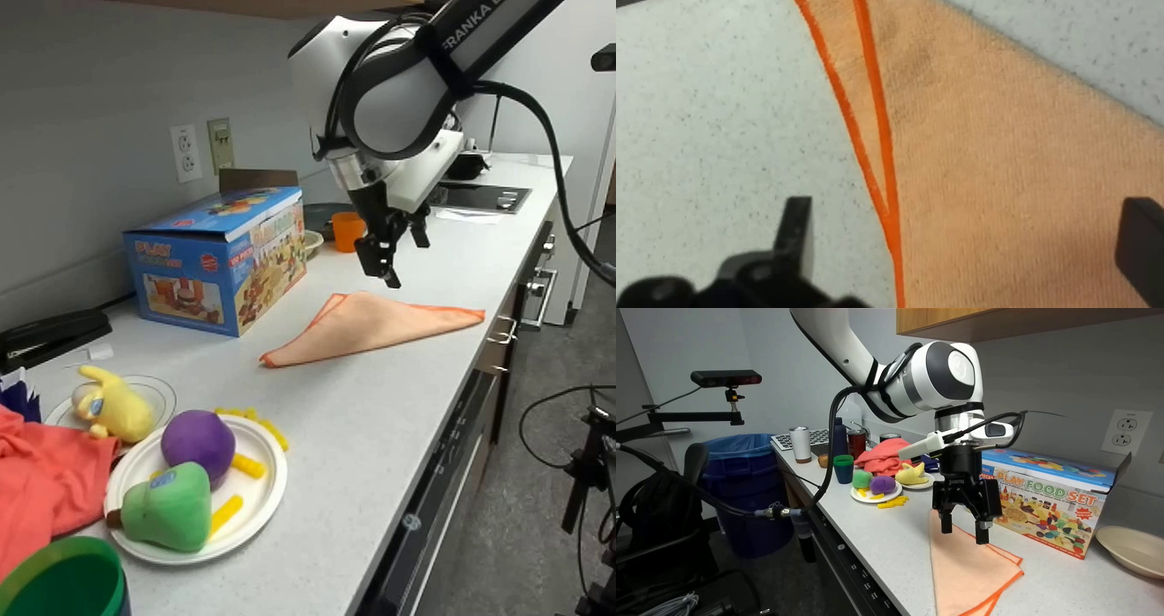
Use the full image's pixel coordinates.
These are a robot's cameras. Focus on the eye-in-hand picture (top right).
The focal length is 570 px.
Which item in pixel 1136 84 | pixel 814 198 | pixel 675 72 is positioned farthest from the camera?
pixel 675 72

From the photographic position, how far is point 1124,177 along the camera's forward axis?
0.244 metres

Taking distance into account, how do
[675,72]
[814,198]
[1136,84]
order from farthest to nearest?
[675,72], [814,198], [1136,84]

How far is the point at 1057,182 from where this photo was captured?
25.4cm

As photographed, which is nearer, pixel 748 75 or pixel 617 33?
pixel 748 75

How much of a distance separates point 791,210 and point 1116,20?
0.165 meters

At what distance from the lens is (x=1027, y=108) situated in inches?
9.96

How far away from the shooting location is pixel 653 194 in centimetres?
34.0

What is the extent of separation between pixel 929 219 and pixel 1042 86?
0.268ft

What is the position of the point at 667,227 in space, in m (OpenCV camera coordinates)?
(-0.136, 0.045, 0.339)

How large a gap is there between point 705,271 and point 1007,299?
17.7 centimetres

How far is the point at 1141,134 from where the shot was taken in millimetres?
239

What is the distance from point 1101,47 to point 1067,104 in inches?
1.03

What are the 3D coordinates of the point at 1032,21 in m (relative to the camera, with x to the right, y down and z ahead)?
(0.061, -0.057, 0.248)

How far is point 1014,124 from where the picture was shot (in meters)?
0.256

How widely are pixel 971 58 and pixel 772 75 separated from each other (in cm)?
10.7

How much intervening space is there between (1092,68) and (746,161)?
18.3cm

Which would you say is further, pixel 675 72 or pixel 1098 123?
pixel 675 72

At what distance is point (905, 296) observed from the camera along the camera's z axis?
0.287 metres

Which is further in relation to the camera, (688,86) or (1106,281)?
(688,86)

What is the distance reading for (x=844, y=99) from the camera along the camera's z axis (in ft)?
0.927

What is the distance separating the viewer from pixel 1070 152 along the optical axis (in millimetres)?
250

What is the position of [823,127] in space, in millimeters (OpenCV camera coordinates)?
(-35, -13, 291)
